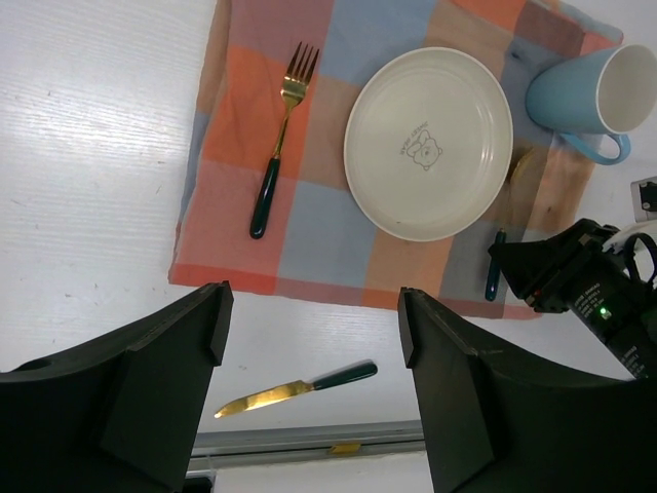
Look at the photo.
Question: Find the distance between the small printed bear at <421, 156> and the plate at <452, 194>.
Answer: approximately 61 millimeters

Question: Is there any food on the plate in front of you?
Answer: No, there is no food on the plate.

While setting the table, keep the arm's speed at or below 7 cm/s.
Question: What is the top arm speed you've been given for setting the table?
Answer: The top arm speed for setting the table is 7 cm/s.

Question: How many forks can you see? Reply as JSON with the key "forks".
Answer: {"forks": 1}

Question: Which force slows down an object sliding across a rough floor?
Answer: Friction

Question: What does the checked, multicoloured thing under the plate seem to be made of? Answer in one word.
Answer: Fabric

